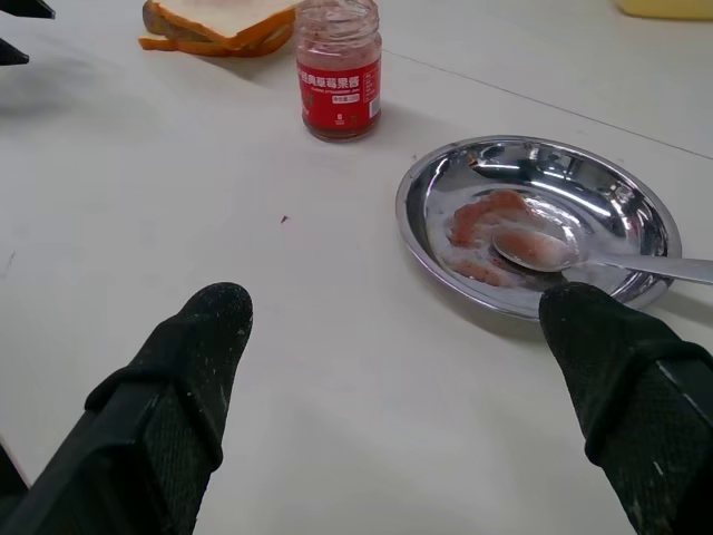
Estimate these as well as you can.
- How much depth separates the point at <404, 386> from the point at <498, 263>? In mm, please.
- 42 mm
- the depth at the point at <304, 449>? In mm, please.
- 169 mm
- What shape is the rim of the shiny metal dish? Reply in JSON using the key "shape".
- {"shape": "round"}
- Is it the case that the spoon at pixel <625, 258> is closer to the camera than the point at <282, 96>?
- yes
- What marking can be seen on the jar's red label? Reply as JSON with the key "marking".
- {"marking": "white Chinese characters"}
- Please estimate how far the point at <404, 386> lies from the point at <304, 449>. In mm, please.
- 51 mm
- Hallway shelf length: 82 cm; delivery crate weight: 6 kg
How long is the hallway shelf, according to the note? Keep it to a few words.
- 82 cm
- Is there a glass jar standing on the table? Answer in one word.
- Yes
